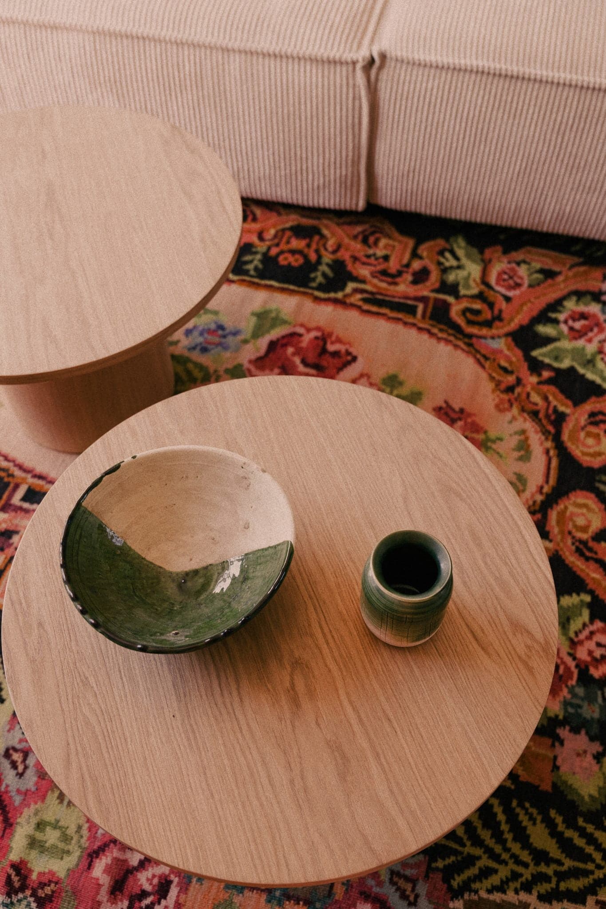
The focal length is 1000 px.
- the green ceramic cup located at 406,587 distance to camera (cm): 105.5
- direct distance the ceramic bowl located at 177,548–the green ceramic cup located at 406,587 (cm): 26.2
- estimated depth of the ceramic bowl located at 177,548 (cm): 112.6
- Euclidean distance point 261,398 to point 229,511 (cm): 18.1
- point 261,398 depth (cm): 125.1
- spatial distance point 21,211 to point 256,400 (cm): 49.3
